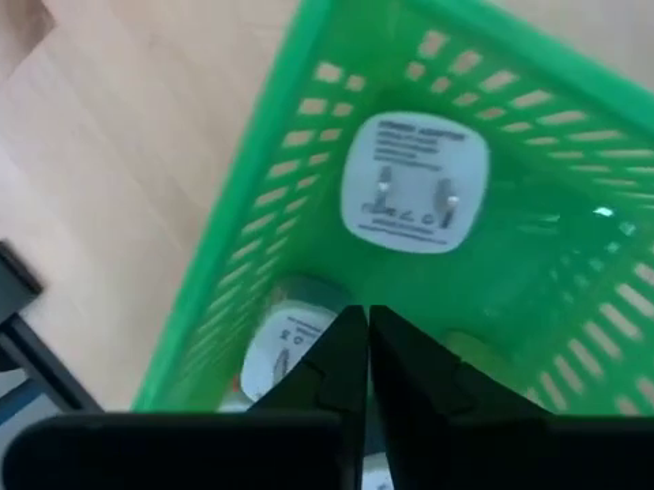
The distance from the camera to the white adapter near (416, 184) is 9 centimetres.
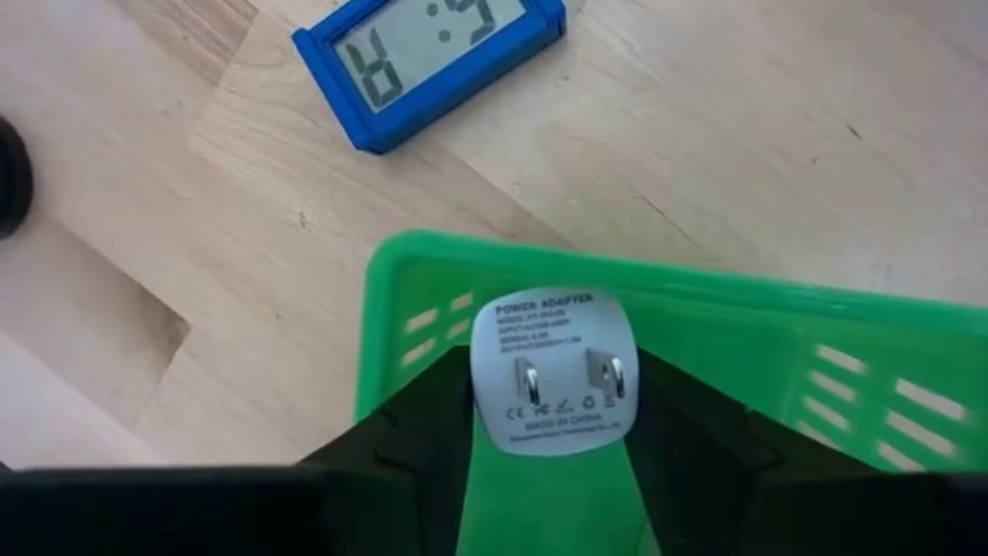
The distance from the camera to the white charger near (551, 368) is 9 centimetres.
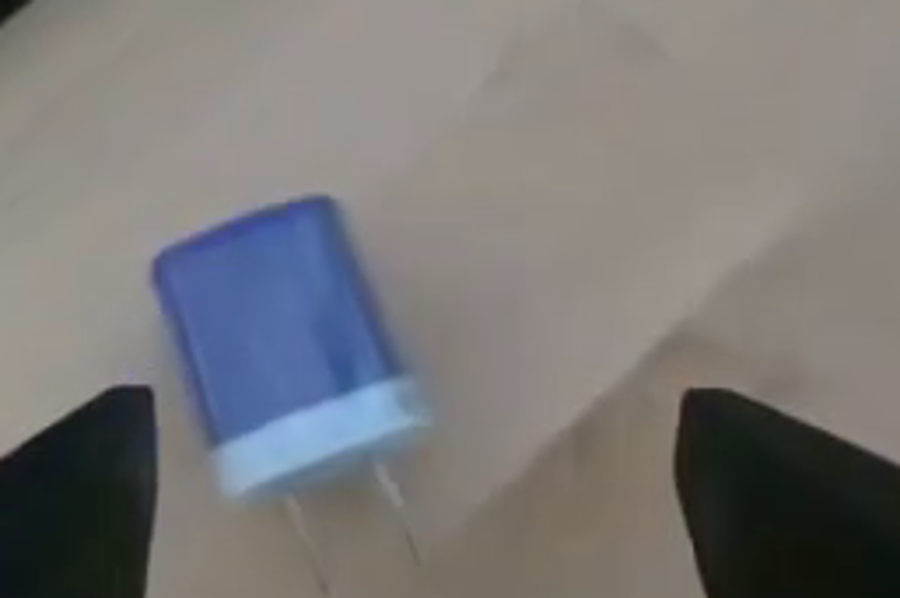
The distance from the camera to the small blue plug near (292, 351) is 14 centimetres.
